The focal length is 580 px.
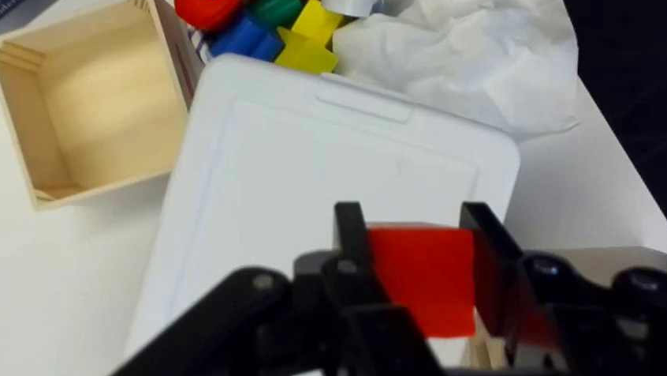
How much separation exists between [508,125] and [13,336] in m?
0.443

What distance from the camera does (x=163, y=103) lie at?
46.4cm

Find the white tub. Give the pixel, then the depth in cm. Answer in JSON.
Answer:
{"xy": [309, 142], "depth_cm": 35.6}

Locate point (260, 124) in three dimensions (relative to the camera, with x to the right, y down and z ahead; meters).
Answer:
(-0.045, -0.039, 0.354)

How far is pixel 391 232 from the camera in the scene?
0.160 m

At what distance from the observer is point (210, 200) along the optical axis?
0.359 m

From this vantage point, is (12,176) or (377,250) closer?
(377,250)

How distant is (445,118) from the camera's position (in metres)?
0.351

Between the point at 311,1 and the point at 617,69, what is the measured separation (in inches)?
40.42

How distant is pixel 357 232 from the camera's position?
0.146m

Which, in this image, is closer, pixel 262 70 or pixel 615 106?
pixel 262 70

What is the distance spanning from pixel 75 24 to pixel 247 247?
21.6cm

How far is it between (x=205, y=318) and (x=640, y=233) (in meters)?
0.457

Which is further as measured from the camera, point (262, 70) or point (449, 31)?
point (449, 31)

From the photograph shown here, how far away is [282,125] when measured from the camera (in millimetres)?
354

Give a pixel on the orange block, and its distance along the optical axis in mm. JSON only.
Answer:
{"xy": [422, 282], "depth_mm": 157}

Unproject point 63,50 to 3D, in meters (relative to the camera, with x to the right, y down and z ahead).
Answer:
(-0.215, -0.109, 0.449)

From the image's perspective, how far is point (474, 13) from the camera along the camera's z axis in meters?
0.433

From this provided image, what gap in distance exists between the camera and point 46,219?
1.545ft
